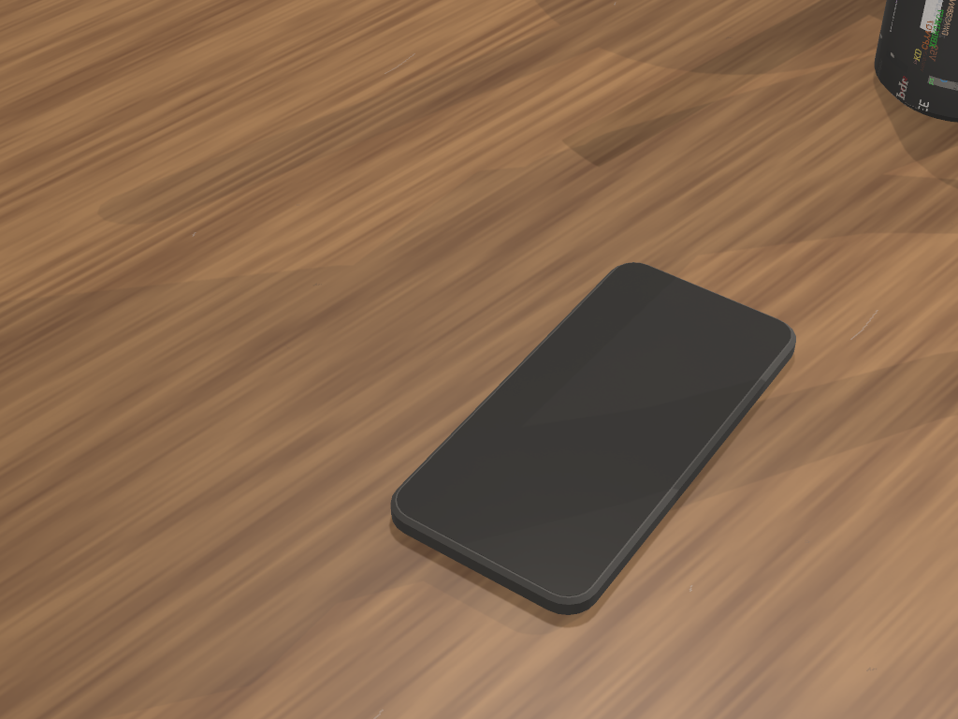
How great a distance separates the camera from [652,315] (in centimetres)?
57.6

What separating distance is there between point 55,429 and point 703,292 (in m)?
0.237

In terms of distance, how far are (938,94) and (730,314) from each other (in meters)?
0.169

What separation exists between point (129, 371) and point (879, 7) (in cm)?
40.5

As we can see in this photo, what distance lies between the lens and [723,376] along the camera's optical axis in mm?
553

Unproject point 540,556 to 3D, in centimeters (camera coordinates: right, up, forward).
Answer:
(1.9, -6.1, 49.3)

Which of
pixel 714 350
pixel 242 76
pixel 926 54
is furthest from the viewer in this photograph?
pixel 242 76

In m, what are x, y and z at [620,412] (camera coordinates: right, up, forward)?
(0.048, -0.018, 0.540)

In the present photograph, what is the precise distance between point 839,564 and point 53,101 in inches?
15.61

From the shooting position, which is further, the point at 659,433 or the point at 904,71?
the point at 904,71

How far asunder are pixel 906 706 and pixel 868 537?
65 millimetres

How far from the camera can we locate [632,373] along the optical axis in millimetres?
554

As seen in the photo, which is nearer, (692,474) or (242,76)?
(692,474)

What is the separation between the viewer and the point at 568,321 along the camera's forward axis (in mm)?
574

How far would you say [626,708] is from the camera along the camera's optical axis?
46.1cm

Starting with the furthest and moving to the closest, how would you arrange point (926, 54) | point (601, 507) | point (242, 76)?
point (242, 76), point (926, 54), point (601, 507)

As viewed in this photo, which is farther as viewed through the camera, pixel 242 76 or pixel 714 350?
pixel 242 76

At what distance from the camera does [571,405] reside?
1.778ft

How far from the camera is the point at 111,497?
52.1cm

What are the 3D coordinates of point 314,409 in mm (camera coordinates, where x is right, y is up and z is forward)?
(-57, -17, 552)

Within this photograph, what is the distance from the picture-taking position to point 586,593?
48.2 cm

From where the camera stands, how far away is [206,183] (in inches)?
25.52
